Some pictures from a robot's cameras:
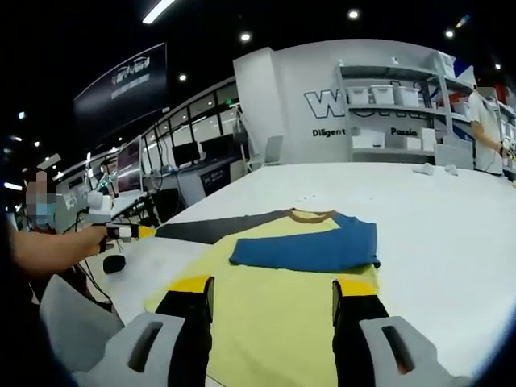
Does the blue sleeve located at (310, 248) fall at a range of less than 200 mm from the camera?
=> No
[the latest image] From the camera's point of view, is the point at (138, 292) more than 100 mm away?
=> Yes
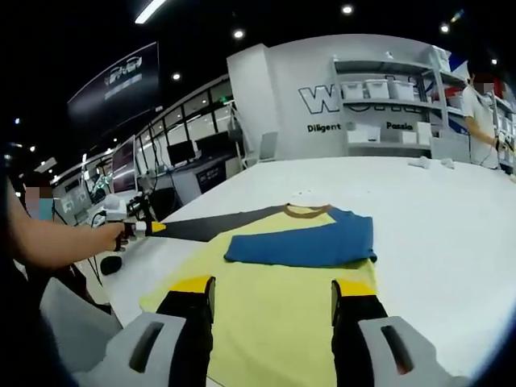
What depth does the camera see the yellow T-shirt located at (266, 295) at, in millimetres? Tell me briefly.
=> 228 mm, roughly.
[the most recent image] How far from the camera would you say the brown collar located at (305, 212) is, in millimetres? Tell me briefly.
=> Approximately 424 mm.
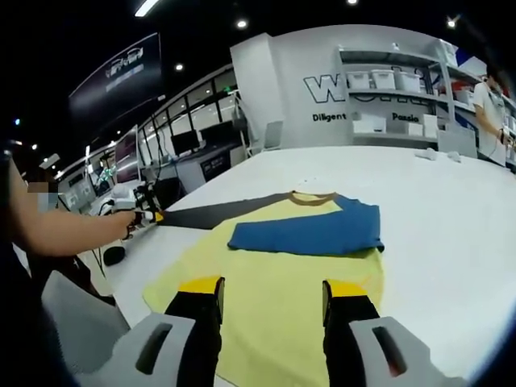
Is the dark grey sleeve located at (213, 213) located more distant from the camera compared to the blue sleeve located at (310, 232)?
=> Yes
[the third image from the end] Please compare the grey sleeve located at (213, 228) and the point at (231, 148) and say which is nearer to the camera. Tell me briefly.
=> That's the grey sleeve located at (213, 228).
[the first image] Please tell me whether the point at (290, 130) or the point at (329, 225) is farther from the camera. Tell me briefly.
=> The point at (290, 130), it's more distant.
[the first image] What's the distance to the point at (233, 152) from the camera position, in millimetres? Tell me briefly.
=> It's 2957 mm away.
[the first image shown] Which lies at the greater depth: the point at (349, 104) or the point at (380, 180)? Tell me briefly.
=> The point at (349, 104) is the farther one.
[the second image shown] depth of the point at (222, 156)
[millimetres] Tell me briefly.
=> About 2536 mm from the camera.
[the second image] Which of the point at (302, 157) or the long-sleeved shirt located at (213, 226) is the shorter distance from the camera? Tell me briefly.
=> The long-sleeved shirt located at (213, 226) is nearer.
